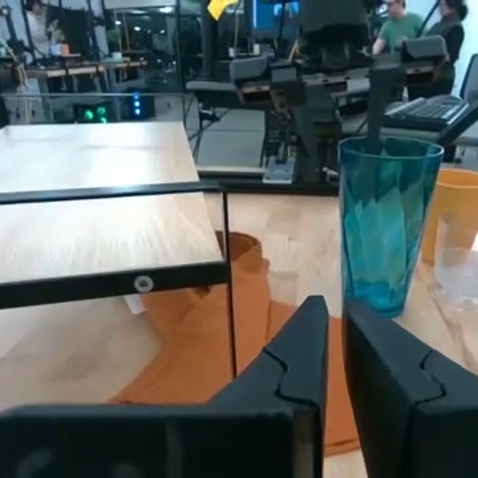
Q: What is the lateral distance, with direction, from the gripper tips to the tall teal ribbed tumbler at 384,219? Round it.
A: I'd say 0.06 metres right.
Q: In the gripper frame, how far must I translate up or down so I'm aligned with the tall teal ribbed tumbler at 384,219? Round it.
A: The gripper should go 0.05 metres down.
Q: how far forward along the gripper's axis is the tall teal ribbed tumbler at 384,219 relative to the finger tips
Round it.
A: About 0.24 metres, forward only.
